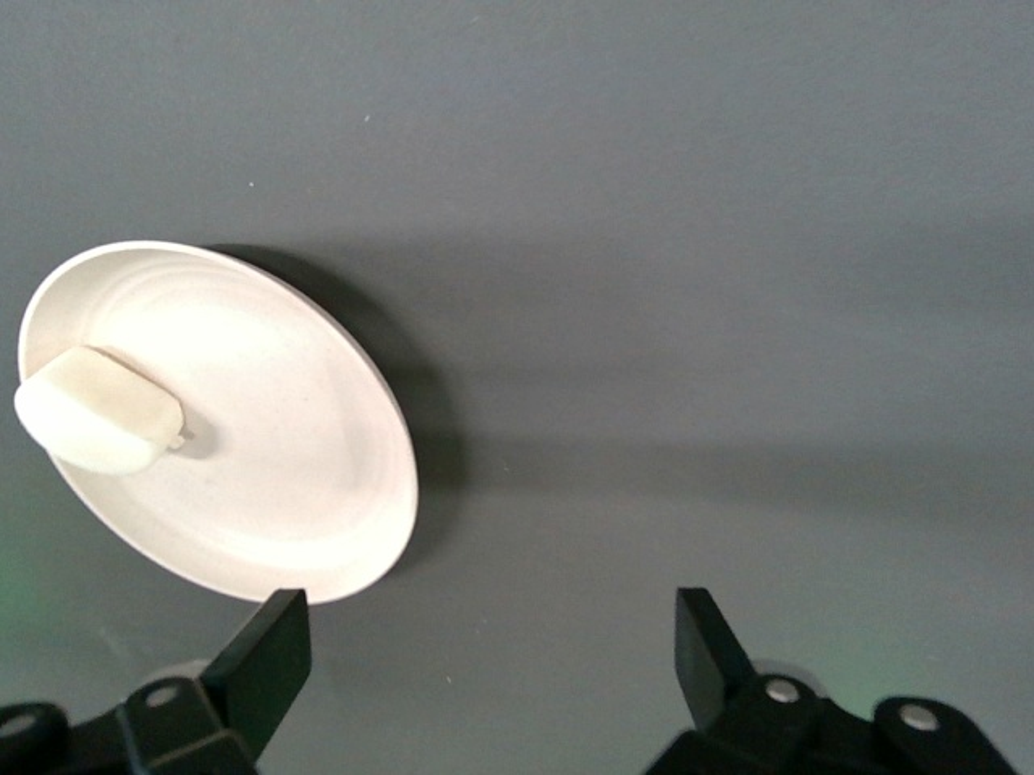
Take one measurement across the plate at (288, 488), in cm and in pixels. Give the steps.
Physical size ≈ 19.6 cm
Edge pixels: (37, 289), (401, 553)
Size in pixels = √((401 - 37)² + (553 - 289)²) = 450 px
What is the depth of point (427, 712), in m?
0.404
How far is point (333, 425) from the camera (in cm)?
29.8
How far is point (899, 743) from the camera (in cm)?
9.1
